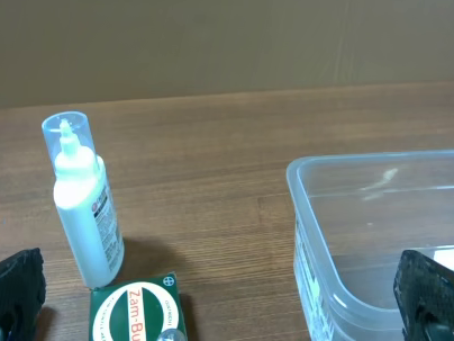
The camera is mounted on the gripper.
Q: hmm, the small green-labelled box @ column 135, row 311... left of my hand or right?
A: left
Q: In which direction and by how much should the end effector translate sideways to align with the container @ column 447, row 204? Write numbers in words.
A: right: nineteen centimetres
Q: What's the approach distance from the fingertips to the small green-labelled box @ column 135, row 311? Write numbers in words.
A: ten centimetres
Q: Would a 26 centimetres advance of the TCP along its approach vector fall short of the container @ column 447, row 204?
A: no
